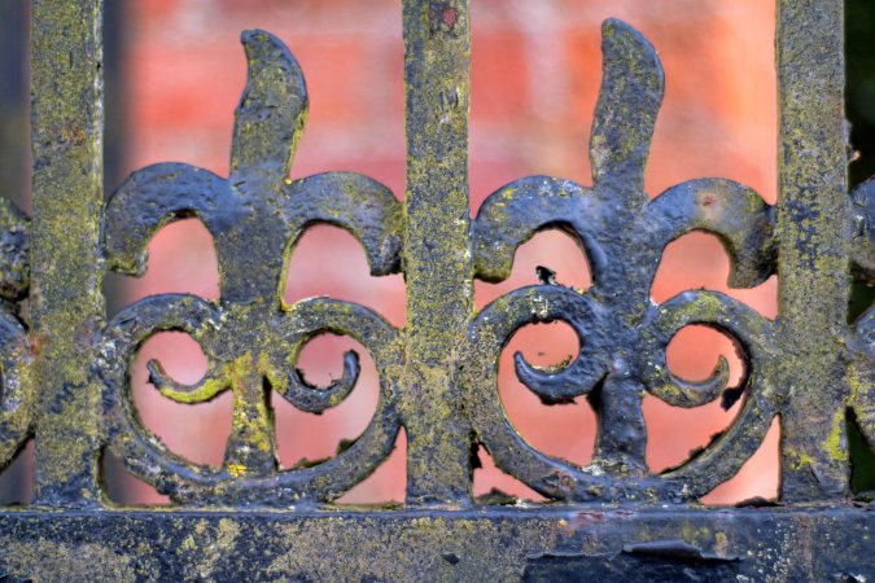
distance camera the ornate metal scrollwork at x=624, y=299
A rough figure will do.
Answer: 53cm
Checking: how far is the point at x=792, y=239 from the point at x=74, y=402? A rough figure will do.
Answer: 25cm
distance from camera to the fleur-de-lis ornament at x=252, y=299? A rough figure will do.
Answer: 53cm
